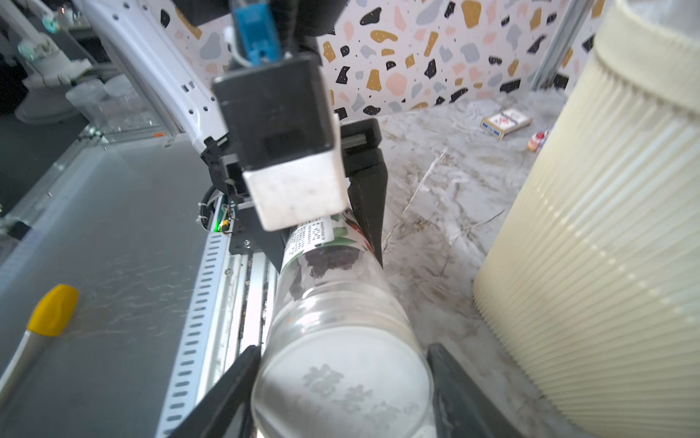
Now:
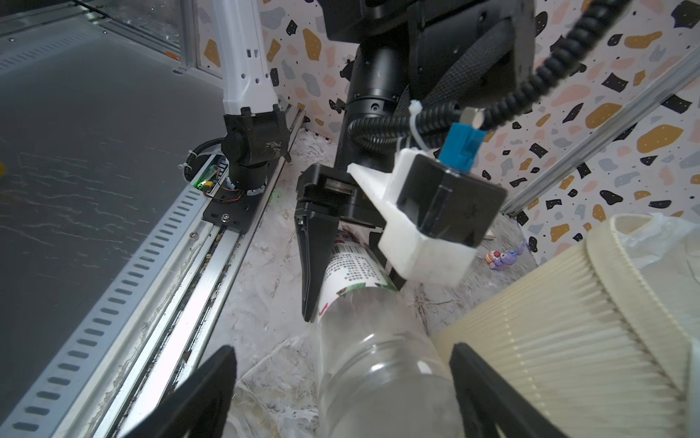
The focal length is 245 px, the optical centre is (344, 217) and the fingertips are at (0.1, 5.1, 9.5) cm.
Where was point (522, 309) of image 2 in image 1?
[554, 173]
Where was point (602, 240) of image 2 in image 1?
[610, 25]
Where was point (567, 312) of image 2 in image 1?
[603, 144]
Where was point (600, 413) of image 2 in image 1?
[697, 242]
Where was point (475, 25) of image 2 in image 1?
out of view
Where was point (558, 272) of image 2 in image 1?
[575, 104]
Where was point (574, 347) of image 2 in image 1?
[628, 181]
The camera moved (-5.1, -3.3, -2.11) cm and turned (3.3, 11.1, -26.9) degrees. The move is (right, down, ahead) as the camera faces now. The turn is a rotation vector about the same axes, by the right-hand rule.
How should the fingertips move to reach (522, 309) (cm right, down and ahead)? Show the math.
Same point in image 1: (554, 173)
Lens distortion: small
With the camera's turn undone = (554, 173) rotated by (-3.3, -11.1, 26.9) degrees = (479, 268)
Shift in x = 479 - 522 = -43 px
Pixels from centre = 479 - 344 = 135 px
Depth = (focal length * move right - pixels from centre * move ahead) / shift = (245 * (-5.1) - 135 * (-2.11)) / (-43) = (-1249.5 - (-284.85)) / (-43) = -964.65 / (-43) = 22.4 cm
Right of the camera: about 16.3 cm
Down from the camera: about 7.9 cm
From the fingertips = (right, down, depth) - fingertips = (16.3, 7.9, 22.4) - (0.1, 5.1, 9.5) = (16.2, 2.8, 12.9) cm
Between the fingers? no
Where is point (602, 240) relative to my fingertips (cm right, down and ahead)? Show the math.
Same point in image 1: (610, 25)
Lens distortion: small, but non-square pixels can throw off triangulation
Estimated depth: about 17.5 cm
Right of the camera: about 18.5 cm
Down from the camera: about 1.5 cm
From the fingertips = (right, down, depth) - fingertips = (18.5, 1.5, 17.5) - (0.1, 5.1, 9.5) = (18.4, -3.6, 8.0) cm
Between the fingers? no
